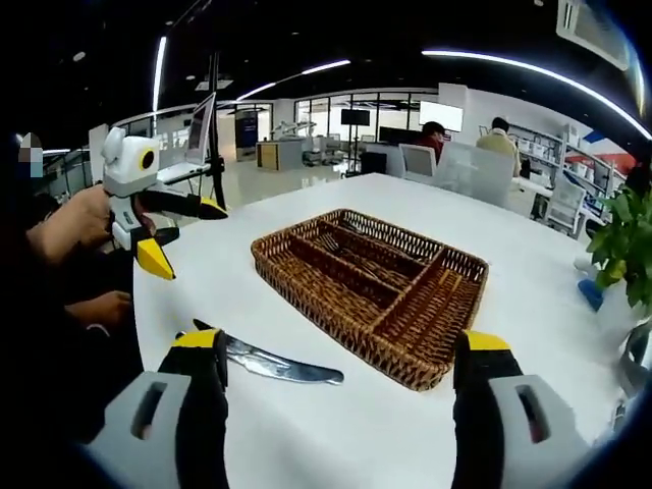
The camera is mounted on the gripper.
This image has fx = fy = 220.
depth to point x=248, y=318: 269 millimeters
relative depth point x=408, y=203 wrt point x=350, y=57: -2543 millimeters
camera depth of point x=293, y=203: 686 millimeters
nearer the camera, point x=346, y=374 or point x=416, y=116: point x=346, y=374
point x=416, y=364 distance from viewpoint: 169 millimeters
